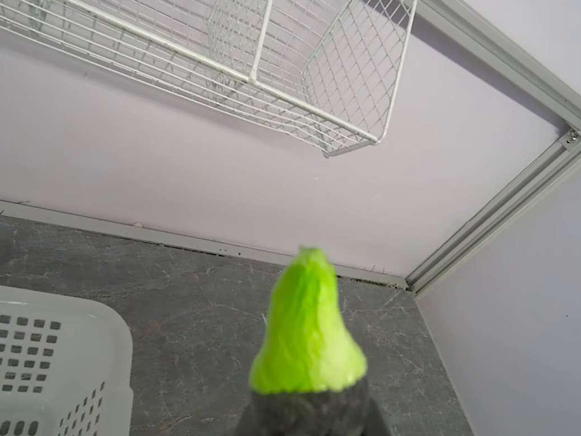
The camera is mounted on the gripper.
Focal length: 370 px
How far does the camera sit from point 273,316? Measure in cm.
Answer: 6.9
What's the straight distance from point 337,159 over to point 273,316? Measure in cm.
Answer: 45.9
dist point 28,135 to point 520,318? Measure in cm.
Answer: 71.0
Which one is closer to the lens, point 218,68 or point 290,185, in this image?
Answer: point 218,68
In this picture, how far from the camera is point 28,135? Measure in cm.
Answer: 39.7
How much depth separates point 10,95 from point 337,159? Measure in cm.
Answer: 14.6
